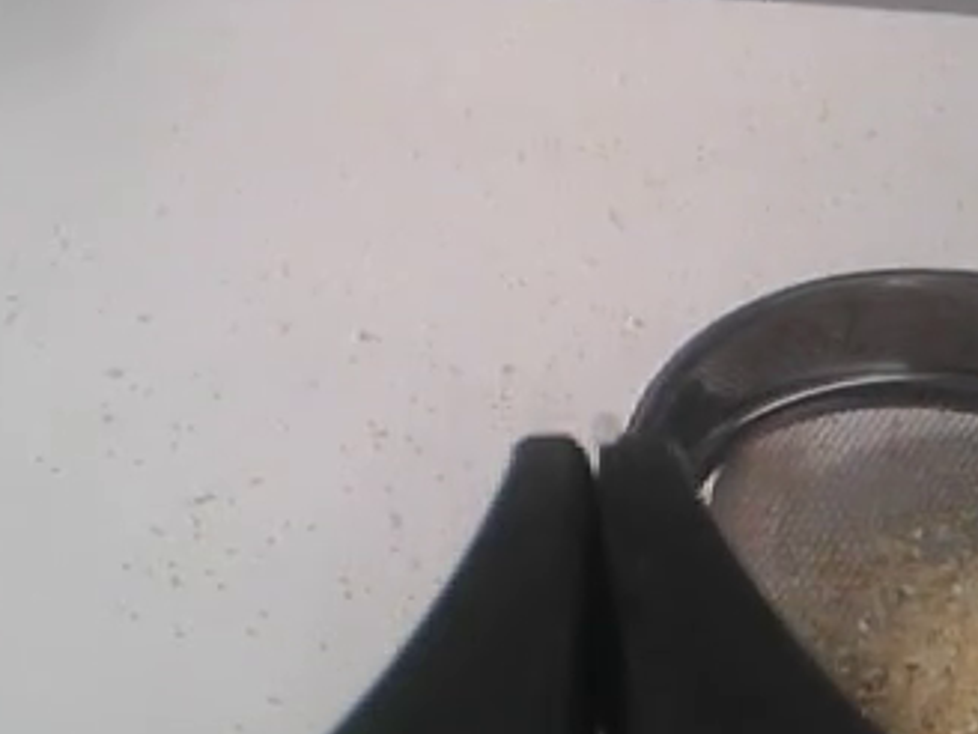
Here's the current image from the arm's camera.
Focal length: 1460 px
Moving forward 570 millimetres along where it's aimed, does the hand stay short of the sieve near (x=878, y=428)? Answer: no
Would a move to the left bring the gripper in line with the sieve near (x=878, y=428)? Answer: no
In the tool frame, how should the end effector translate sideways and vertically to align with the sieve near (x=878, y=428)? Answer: right by 87 millimetres, down by 153 millimetres
